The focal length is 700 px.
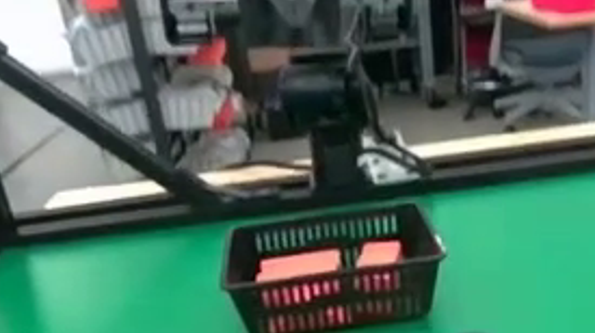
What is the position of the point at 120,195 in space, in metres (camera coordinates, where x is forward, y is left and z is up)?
(0.799, 0.194, -0.034)

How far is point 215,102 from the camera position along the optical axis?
2760 millimetres

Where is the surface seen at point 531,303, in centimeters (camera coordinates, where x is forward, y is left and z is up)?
(46.8, -16.2, -9.5)

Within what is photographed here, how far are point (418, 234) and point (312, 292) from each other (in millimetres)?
103

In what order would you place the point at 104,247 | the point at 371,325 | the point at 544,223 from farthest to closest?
the point at 104,247 → the point at 544,223 → the point at 371,325

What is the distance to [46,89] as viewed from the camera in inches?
26.18

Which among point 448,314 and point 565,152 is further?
point 565,152

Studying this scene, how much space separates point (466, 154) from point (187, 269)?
326 mm

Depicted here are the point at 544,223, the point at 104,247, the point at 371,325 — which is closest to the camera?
the point at 371,325

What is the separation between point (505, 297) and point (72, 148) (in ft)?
12.273

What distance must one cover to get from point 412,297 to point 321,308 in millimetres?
61

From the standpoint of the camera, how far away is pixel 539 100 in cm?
347.9

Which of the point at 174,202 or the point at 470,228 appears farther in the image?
the point at 174,202

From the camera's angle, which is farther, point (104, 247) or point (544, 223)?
point (104, 247)

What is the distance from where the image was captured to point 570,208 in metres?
0.612

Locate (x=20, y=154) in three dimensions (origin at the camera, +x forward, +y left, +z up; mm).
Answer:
(3913, 1463, 51)

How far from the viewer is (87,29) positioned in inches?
99.15

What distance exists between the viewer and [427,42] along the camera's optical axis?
12.870 feet

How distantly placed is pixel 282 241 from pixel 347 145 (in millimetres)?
178

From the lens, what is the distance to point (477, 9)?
3.917 m

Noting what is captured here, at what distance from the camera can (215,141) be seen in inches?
117.73

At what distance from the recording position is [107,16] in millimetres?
2516

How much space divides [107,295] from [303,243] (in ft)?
0.555
